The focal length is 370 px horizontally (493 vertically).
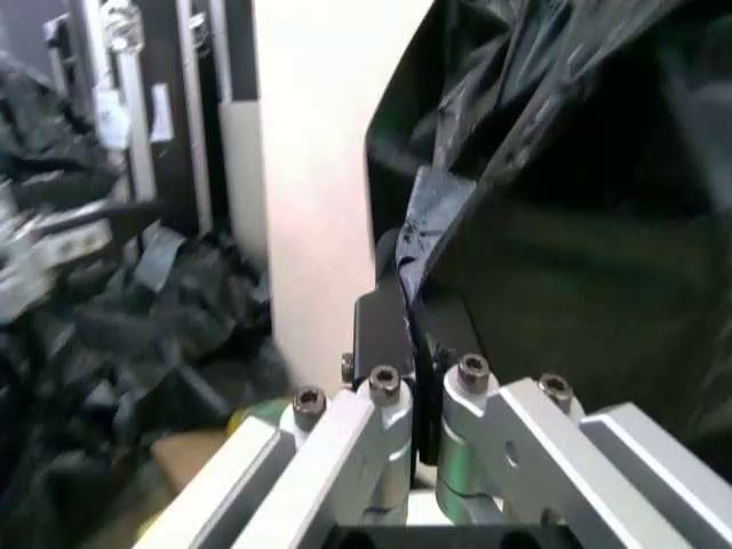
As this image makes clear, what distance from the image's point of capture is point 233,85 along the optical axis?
1231 millimetres

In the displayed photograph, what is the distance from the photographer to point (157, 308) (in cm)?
80.9

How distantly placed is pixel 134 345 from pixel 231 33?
2.797 feet

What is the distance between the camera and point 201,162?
105.8 centimetres

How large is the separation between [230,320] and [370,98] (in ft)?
1.631

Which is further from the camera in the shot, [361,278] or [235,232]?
[235,232]

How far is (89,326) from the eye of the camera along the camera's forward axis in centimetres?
73.4

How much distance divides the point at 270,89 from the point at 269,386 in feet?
1.401

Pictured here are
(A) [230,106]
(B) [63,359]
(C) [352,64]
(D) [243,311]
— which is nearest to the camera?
(C) [352,64]

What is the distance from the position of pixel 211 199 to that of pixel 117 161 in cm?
27.2

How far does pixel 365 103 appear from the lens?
541 mm

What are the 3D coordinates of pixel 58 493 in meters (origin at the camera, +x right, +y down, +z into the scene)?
(-0.404, 0.217, 0.489)

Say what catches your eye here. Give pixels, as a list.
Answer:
- bag (571, 173)

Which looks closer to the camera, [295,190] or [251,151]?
[295,190]

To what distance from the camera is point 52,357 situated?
26.50 inches

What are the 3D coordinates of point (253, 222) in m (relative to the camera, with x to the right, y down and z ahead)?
(-0.350, -0.130, 1.191)

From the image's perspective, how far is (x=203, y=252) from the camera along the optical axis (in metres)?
0.917

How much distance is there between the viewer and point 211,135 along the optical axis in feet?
3.619
